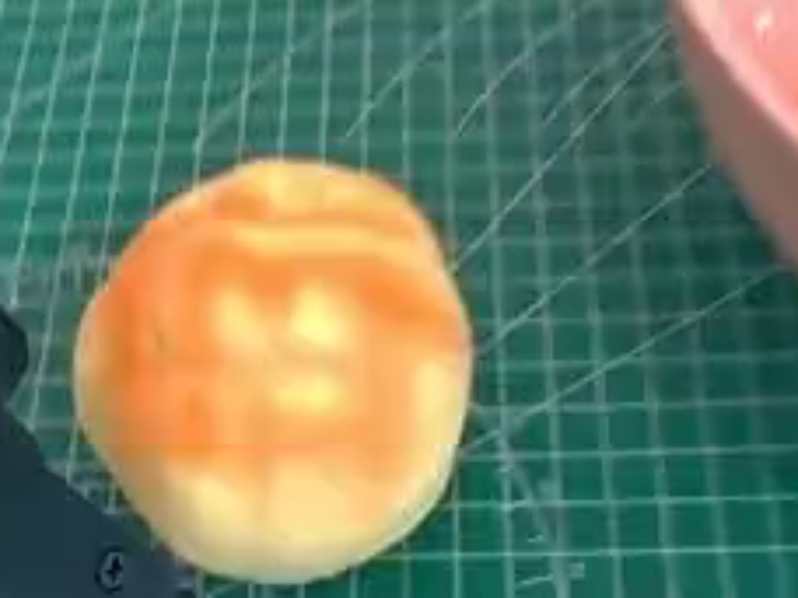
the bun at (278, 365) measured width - 7.2 cm.
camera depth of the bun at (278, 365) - 23.5 cm.
